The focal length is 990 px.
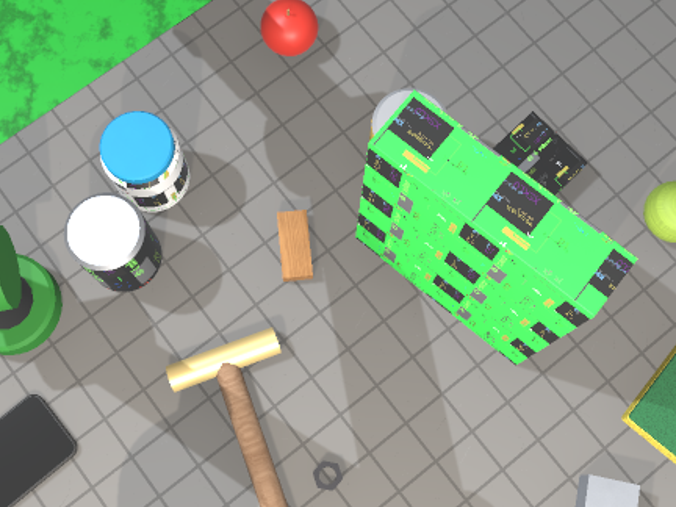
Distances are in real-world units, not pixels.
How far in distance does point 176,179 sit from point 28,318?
19.4 centimetres

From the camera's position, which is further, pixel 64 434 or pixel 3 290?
pixel 64 434

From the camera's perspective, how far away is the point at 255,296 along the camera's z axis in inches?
39.38

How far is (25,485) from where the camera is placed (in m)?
0.947

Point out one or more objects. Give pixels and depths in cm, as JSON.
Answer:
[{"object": "block", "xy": [294, 246], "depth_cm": 99.4}, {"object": "hammer", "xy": [249, 437], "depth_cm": 94.4}, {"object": "jar", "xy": [144, 160], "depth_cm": 91.9}]

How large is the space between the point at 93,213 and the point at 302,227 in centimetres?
21.2

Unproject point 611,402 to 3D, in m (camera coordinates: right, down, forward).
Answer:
(0.269, 0.147, 0.982)

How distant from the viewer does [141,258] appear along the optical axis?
3.029ft

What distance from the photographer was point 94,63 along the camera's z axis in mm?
2042

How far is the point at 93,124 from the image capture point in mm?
1039

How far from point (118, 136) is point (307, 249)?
21.7 centimetres

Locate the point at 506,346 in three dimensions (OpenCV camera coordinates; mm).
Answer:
(161, 89, 952)

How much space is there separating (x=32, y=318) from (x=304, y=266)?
26.8 cm

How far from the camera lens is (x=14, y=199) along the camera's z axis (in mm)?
1019

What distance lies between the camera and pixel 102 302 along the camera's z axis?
3.268 feet

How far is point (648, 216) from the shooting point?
3.250 ft
